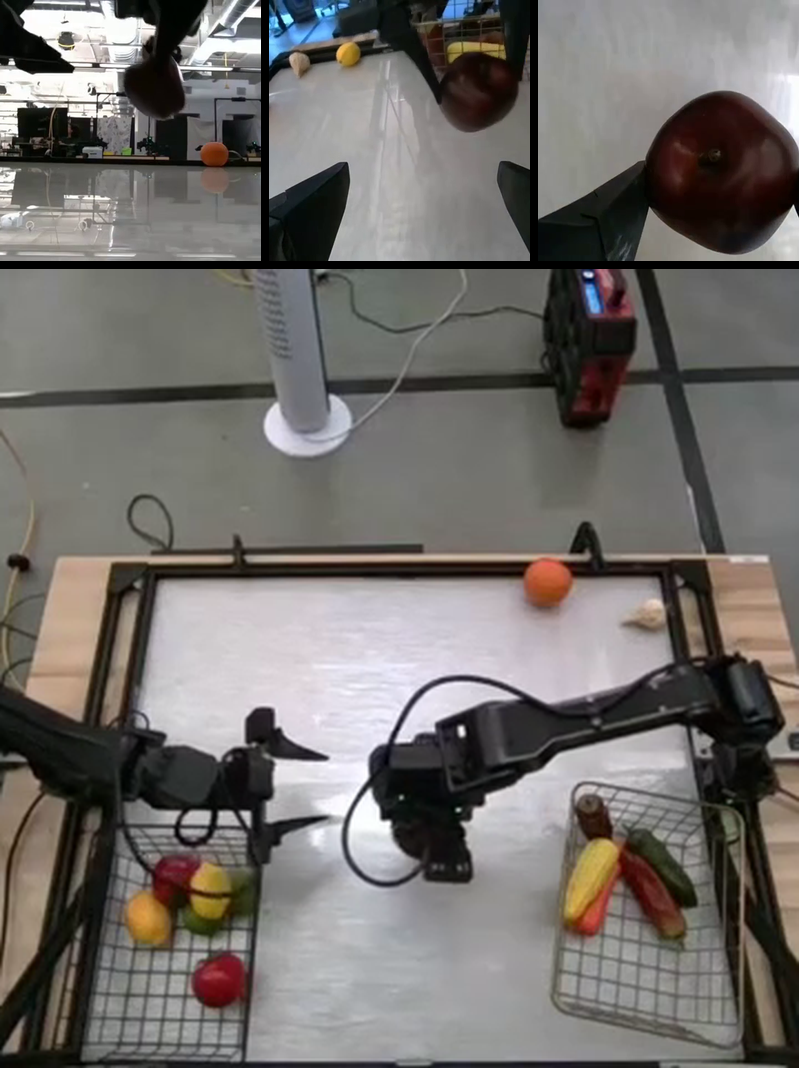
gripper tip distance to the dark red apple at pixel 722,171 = 3.0 cm
